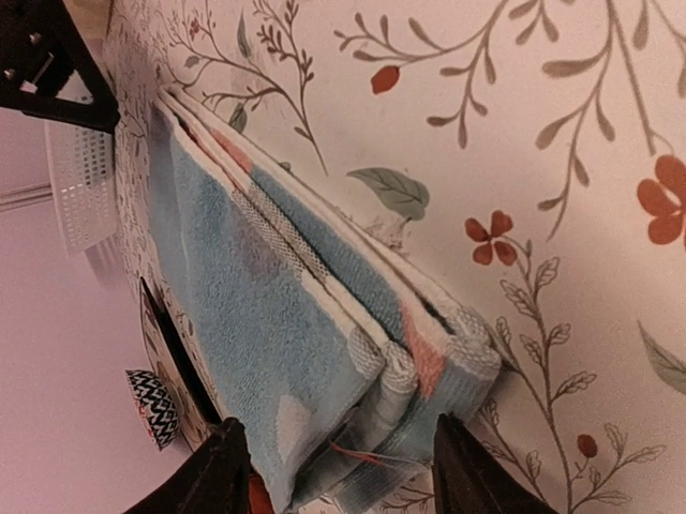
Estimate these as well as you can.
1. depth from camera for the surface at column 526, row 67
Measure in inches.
I'd estimate 2.6 in.
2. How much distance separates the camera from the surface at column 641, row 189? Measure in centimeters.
5.5 cm, roughly.
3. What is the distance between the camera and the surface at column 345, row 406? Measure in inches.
Looks like 4.1 in.
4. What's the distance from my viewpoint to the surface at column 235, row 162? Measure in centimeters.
Roughly 15.5 cm.
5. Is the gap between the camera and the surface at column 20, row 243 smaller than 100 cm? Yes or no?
Yes.
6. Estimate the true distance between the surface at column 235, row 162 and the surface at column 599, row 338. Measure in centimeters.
It's about 15.0 cm.
